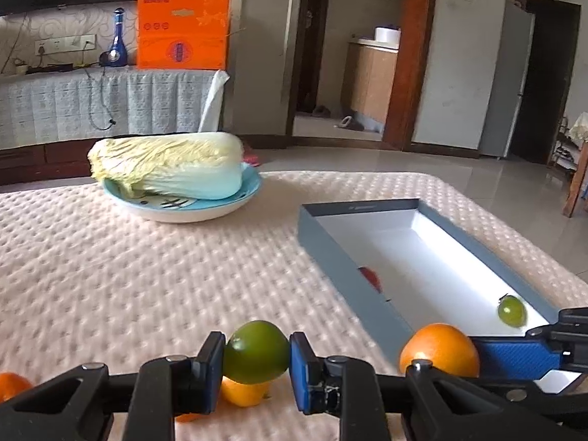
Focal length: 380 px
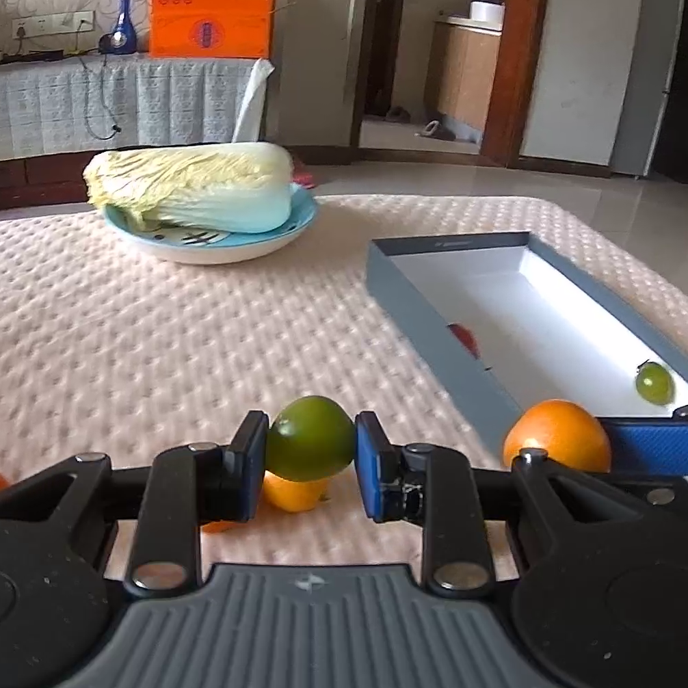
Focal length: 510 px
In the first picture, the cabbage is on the left.
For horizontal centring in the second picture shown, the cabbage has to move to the right.
